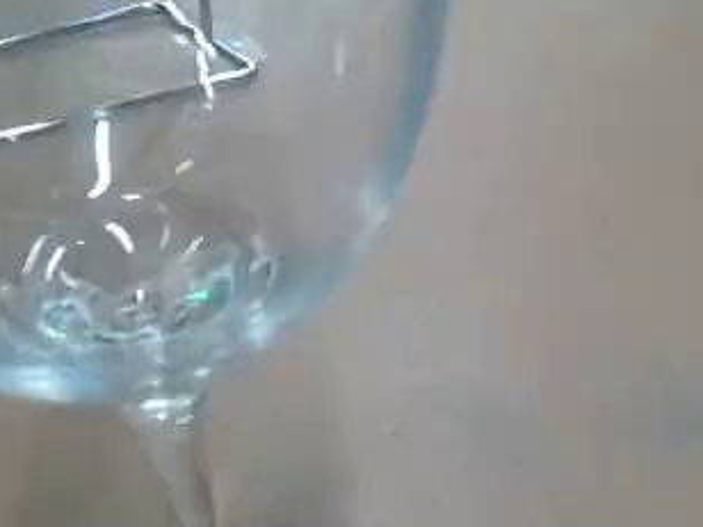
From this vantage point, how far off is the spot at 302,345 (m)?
approximately 0.253 m

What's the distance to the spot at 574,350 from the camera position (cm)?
approximately 24.6 cm

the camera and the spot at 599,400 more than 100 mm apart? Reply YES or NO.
YES

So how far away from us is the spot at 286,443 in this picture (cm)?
approximately 22.4 cm

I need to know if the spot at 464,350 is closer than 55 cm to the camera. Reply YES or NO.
YES

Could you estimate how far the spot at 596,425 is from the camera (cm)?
approximately 22.4 cm

